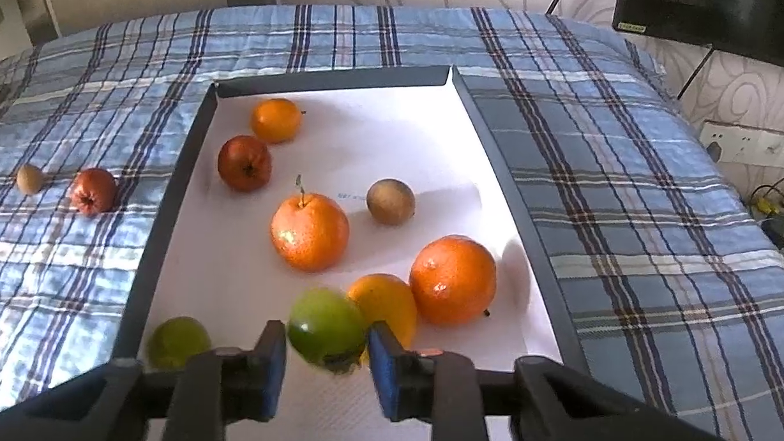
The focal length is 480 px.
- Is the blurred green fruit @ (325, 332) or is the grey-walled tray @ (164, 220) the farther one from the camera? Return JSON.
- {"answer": "grey-walled tray"}
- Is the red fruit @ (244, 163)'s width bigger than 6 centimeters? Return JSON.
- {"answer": false}
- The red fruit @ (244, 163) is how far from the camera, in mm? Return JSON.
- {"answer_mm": 281}
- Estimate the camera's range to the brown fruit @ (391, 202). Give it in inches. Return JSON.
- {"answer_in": 9.9}
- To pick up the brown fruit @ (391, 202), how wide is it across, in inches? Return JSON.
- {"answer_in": 1.0}
